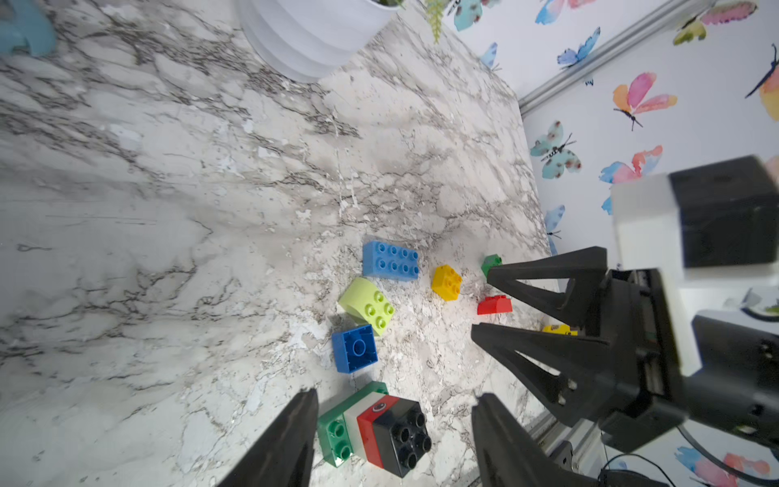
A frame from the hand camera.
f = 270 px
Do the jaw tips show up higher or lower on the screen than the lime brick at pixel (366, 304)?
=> In the camera image, the jaw tips appear lower than the lime brick at pixel (366, 304).
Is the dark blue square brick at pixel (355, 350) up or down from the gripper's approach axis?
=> Shift down.
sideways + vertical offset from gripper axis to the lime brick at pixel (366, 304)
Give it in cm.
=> You'd move 2.5 cm left and 7.3 cm down.
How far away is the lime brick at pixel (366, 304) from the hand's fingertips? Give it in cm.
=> Estimated at 16.5 cm.
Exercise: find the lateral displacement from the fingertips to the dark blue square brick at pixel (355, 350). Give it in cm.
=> Approximately 3.4 cm left.
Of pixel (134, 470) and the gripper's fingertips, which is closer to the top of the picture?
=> The gripper's fingertips are nearer the top of the picture than pixel (134, 470).
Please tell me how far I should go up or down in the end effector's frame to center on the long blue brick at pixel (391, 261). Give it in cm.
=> Move 5.5 cm down.
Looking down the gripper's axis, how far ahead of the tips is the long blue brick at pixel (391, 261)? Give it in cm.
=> 19.0 cm along the approach axis.
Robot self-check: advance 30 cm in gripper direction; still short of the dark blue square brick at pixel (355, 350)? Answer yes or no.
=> No
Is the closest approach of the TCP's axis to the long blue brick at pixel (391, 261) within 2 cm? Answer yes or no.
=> No
